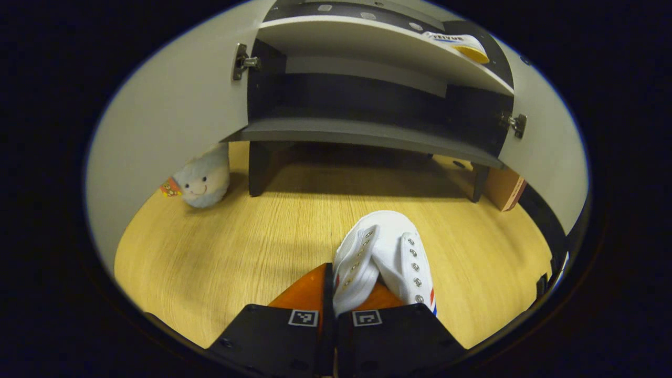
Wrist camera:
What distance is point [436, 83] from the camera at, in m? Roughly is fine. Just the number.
0.30

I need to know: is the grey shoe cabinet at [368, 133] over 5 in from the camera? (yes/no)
Yes

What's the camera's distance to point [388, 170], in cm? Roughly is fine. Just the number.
34

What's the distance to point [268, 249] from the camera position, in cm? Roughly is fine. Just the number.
17

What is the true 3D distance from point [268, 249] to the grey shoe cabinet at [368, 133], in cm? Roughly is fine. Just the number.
19

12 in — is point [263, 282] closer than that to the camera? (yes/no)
Yes

